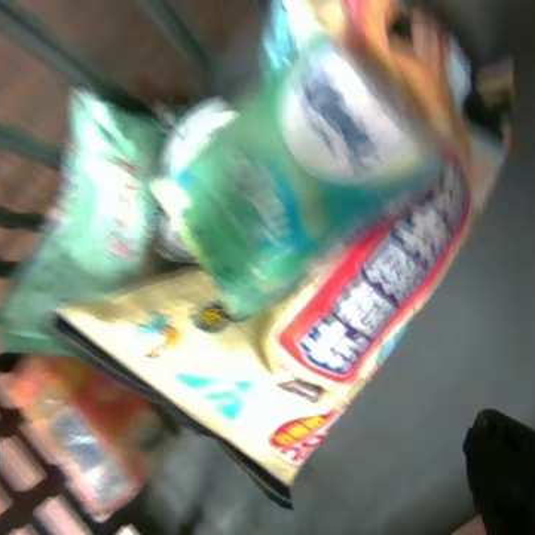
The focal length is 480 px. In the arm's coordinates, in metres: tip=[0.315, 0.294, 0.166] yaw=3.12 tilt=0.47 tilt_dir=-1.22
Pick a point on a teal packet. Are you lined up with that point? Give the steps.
Teal packet: pixel (89, 259)
Spot straight below the gripper: (278, 330)
Gap right in the image ~ -0.078 m
Gap up in the image ~ 0.035 m
Image right, in the arm's axes = (cos(yaw), sin(yaw)) = (cos(3.12), sin(3.12)) = (-1.000, 0.022)
Image up, in the arm's axes = (-sin(yaw), cos(yaw)) = (-0.022, -1.000)
Move = gap right * image right + gap up * image up = -0.078 * (-1.000, 0.022) + 0.035 * (-0.022, -1.000) = (0.077, -0.037) m
Target = tip + move = (0.315, 0.294) + (0.077, -0.037) = (0.392, 0.257) m
Length of the move = sqrt(0.077**2 + (-0.037)**2) = 0.085 m
Lined up (within 0.02 m)? 0.085 >= 0.02, so no
